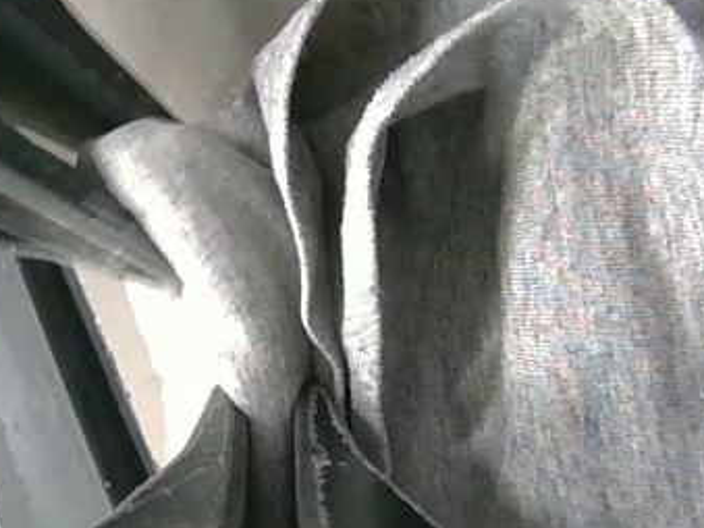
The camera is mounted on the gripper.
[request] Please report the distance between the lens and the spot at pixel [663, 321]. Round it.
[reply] The depth is 10 cm.
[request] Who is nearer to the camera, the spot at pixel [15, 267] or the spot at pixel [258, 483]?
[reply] Going with the spot at pixel [258, 483].
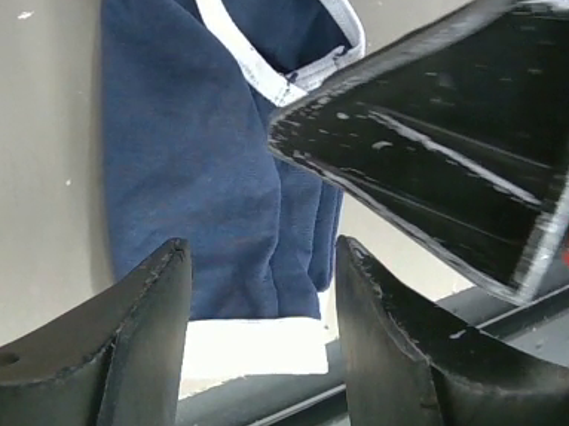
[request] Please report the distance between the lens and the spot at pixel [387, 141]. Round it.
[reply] The depth is 14 cm.
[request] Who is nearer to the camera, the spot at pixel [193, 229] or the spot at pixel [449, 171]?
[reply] Going with the spot at pixel [449, 171].
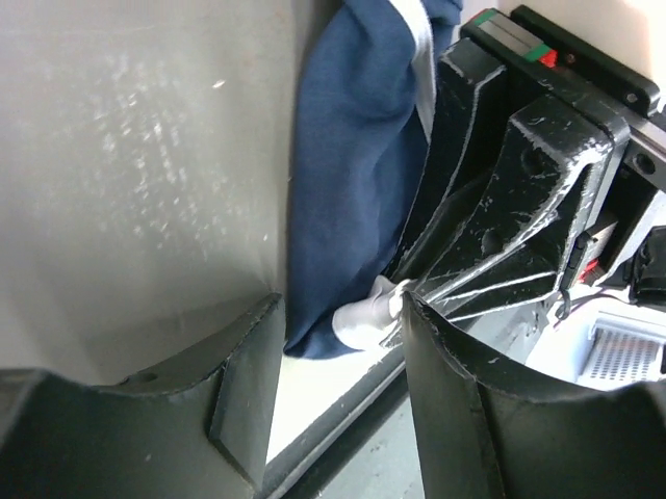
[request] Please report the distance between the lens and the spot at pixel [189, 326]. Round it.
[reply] The depth is 13 cm.
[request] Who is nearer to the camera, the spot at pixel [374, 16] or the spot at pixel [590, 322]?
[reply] Going with the spot at pixel [374, 16].
